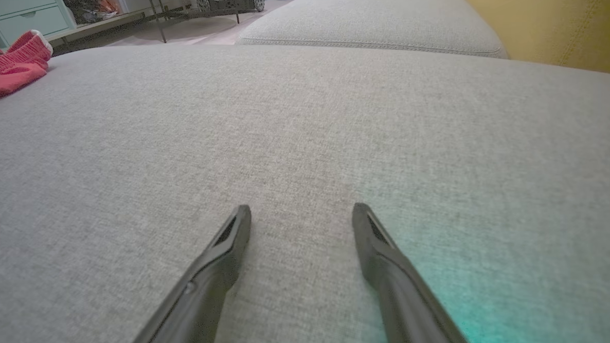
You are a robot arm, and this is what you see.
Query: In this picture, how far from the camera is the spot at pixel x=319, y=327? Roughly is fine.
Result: Roughly 8 cm
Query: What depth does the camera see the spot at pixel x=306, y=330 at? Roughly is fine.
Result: Roughly 8 cm
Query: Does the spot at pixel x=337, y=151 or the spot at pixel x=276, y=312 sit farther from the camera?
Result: The spot at pixel x=337, y=151
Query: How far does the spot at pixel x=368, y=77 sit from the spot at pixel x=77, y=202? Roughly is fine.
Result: Roughly 20 cm
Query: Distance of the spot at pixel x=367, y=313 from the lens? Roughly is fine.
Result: Roughly 8 cm
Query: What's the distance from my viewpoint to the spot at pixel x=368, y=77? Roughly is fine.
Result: Roughly 20 cm
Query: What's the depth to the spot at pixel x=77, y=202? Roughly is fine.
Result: Roughly 12 cm
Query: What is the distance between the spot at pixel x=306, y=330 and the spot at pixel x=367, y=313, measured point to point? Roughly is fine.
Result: Roughly 2 cm
